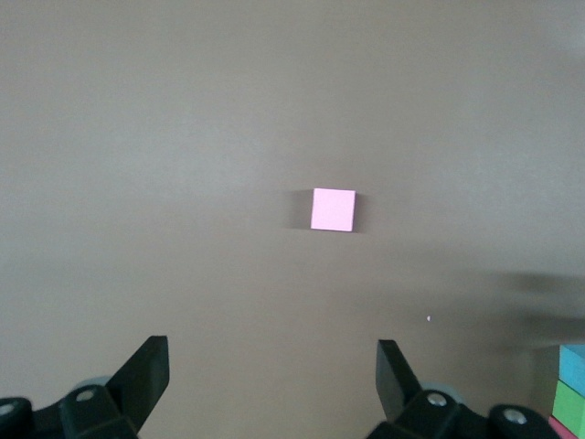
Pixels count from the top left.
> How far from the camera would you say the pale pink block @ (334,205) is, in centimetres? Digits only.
52.5
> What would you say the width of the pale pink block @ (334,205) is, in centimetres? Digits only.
5.9
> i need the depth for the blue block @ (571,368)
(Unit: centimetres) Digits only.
55.7
